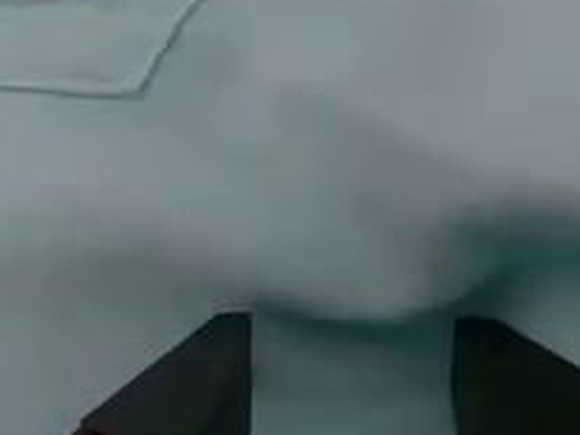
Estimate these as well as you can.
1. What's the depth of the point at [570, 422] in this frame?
Its depth is about 7.8cm.
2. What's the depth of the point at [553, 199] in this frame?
Its depth is about 11.4cm.
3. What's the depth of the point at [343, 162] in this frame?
Its depth is about 11.8cm.
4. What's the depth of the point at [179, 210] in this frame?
Its depth is about 12.3cm.
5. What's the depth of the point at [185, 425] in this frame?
Its depth is about 7.5cm.
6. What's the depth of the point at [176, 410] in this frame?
Its depth is about 7.8cm.
